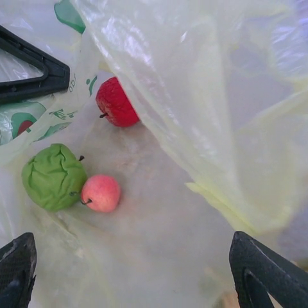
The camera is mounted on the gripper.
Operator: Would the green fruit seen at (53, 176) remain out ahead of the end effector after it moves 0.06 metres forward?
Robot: Yes
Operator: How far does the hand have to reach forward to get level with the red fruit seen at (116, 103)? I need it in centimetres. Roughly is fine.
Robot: 24 centimetres
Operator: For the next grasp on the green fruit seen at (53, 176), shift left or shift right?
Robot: Left
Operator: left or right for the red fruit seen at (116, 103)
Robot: Left
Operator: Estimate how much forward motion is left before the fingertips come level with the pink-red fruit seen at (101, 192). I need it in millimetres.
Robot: 147 millimetres
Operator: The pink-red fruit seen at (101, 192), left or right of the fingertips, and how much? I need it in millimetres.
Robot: Left 32 millimetres
